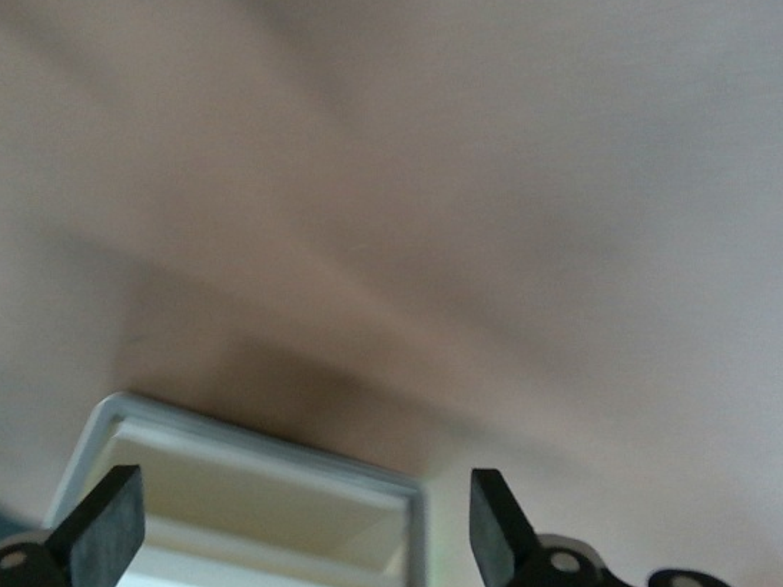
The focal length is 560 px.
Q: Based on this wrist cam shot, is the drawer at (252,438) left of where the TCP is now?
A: Yes
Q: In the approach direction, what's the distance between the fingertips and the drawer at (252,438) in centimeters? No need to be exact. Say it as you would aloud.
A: Twenty-eight centimetres
